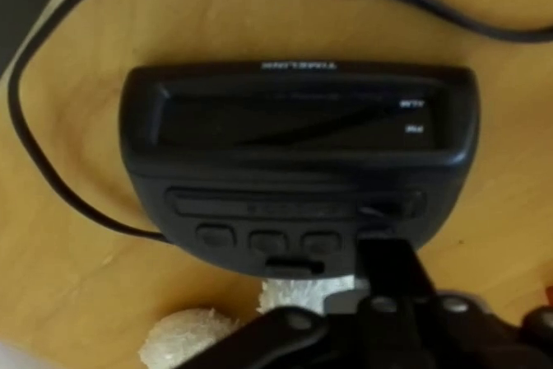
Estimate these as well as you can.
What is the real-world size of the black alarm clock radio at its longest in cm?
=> 9.2 centimeters
